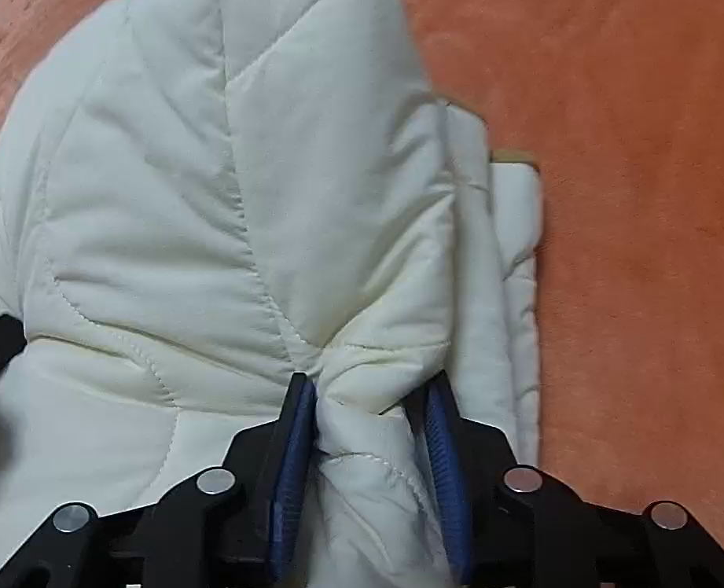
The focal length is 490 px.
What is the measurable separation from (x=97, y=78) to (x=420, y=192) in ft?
0.367

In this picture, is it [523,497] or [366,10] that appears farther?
[366,10]

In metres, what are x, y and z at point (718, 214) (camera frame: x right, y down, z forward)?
(0.134, -0.028, 0.146)

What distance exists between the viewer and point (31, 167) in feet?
0.465

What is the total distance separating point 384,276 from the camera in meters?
0.116

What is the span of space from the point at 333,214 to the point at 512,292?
0.213 feet

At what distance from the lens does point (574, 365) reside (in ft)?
0.475

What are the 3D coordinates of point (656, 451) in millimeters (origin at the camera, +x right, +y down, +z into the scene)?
(89, 49, 124)

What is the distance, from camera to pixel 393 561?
92 millimetres

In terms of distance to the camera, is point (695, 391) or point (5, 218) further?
point (5, 218)

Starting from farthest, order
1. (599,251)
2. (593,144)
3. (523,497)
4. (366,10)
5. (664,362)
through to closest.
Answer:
1. (593,144)
2. (599,251)
3. (664,362)
4. (366,10)
5. (523,497)

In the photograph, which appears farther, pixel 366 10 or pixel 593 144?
pixel 593 144

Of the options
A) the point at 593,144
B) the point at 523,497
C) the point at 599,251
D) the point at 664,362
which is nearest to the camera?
the point at 523,497

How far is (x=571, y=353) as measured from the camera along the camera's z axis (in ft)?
0.480

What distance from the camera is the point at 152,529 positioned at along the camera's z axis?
2.56 inches

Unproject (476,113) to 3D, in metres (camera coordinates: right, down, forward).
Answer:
(0.052, -0.081, 0.206)

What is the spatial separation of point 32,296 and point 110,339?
0.042m

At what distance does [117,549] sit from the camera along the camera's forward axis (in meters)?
0.065

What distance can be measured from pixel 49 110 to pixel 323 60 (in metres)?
0.107

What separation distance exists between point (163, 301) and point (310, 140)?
60mm

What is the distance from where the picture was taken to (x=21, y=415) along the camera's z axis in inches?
5.43

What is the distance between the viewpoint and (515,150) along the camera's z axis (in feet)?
0.606

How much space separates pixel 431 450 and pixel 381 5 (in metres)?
0.111
